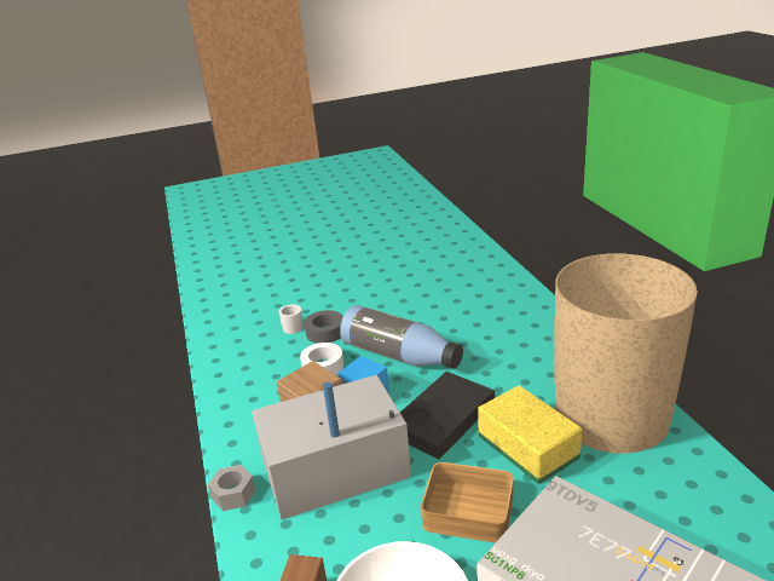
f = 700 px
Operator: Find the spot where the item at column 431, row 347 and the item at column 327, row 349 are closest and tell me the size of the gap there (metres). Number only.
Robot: 0.014
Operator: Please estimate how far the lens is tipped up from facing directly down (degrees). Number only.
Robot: 60
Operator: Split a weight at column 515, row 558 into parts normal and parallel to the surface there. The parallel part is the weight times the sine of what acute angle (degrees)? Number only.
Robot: 0
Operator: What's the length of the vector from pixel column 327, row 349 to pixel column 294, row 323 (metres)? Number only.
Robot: 0.083
